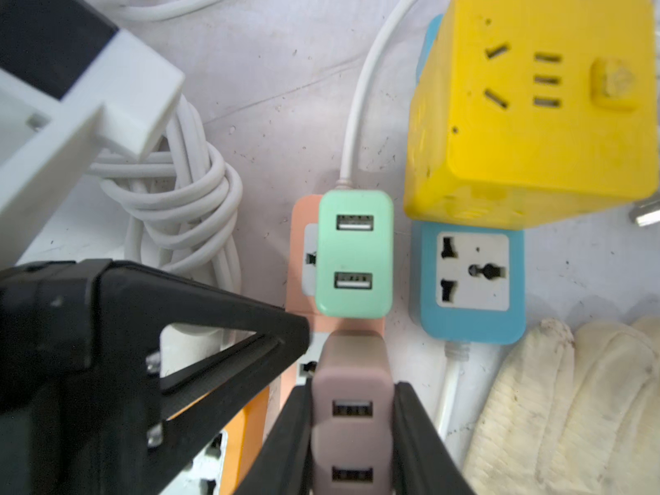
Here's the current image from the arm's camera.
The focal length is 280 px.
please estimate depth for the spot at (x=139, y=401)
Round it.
8 cm, roughly.

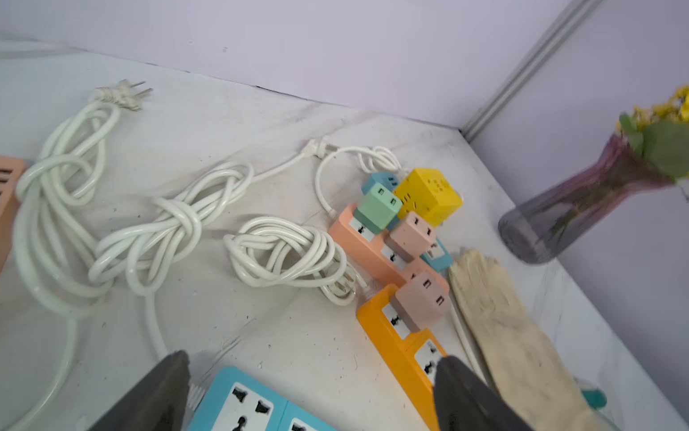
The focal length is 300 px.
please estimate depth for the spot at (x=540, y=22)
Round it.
65 cm, roughly.

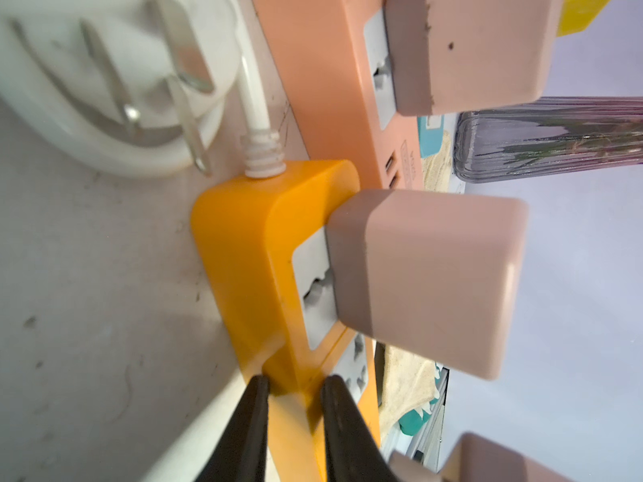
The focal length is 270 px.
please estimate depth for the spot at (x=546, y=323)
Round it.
51 cm, roughly.

